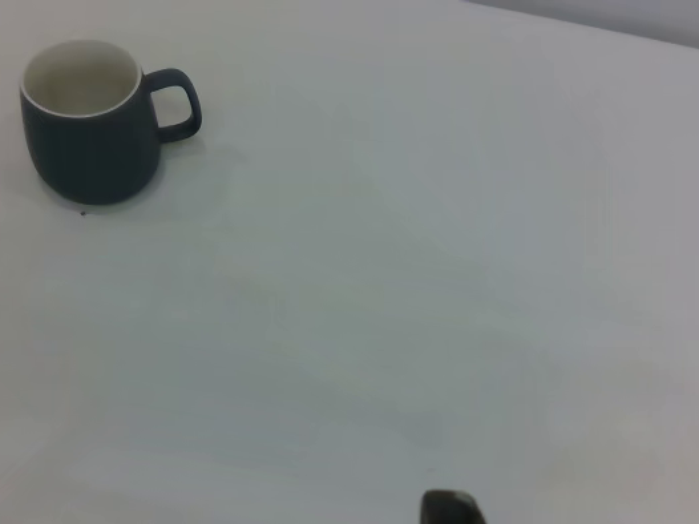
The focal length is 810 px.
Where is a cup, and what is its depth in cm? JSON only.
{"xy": [93, 133], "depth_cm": 53.3}
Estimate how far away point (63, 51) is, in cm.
55.7
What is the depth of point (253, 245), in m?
0.583
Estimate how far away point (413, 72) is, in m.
0.681
